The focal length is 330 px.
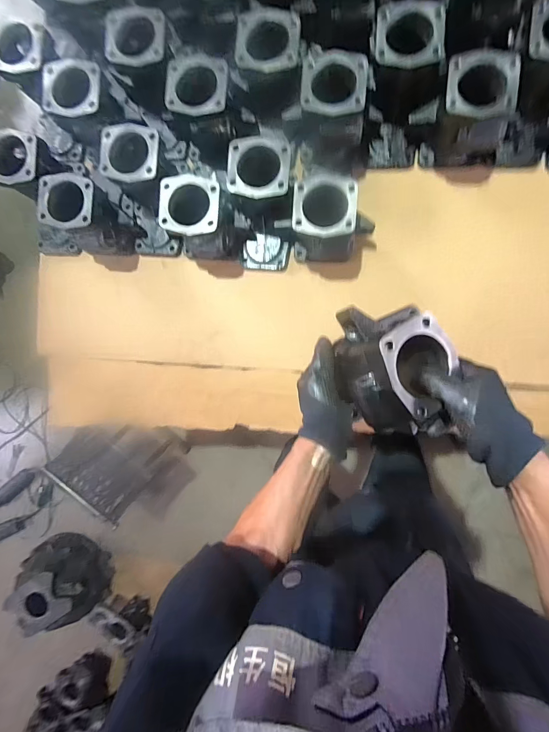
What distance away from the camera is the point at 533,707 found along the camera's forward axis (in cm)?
17.7

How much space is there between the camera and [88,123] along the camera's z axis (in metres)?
0.602

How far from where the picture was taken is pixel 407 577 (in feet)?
0.814

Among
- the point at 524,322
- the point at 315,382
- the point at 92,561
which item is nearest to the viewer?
the point at 315,382

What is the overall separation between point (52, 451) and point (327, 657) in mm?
1594

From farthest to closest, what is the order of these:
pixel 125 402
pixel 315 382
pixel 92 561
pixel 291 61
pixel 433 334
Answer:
pixel 92 561, pixel 125 402, pixel 291 61, pixel 315 382, pixel 433 334

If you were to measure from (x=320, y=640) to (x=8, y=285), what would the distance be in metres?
1.821

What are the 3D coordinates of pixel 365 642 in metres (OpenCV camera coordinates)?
(0.055, 0.166, 0.199)

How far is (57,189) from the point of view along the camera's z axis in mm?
579

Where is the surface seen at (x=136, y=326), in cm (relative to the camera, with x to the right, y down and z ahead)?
(-29.6, -8.7, 72.3)

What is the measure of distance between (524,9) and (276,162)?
453mm

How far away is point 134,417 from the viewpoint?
73.3cm

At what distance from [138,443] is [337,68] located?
1.208 meters

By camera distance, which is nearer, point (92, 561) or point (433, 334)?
point (433, 334)

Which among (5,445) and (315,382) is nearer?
(315,382)

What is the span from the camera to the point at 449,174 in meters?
0.626

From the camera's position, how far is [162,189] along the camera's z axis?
558 mm

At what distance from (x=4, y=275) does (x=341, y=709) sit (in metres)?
1.853

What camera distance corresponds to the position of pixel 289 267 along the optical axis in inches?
26.37

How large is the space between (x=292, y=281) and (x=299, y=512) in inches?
17.19

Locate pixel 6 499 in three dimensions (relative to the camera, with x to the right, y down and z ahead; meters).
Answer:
(-1.182, 0.590, 1.489)

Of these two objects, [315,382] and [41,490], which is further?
[41,490]

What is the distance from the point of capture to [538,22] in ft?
1.580
